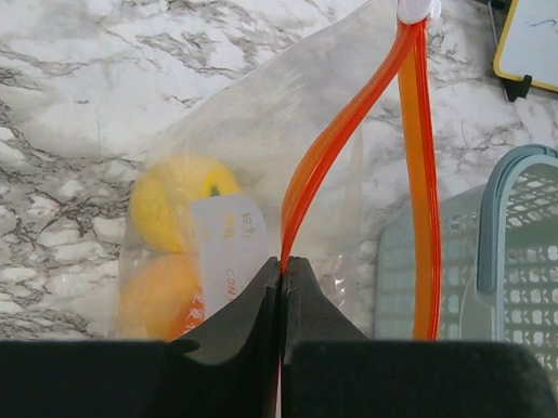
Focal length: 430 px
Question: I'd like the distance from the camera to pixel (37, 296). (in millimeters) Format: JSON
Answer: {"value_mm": 314}

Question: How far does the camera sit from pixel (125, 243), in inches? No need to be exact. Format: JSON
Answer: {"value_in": 14}

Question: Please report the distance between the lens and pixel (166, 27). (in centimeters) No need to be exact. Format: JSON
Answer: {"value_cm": 40}

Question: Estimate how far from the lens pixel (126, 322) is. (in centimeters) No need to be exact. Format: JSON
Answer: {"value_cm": 33}

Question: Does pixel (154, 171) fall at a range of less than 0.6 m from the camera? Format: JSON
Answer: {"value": true}

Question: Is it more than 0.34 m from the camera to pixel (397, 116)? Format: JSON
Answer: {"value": true}

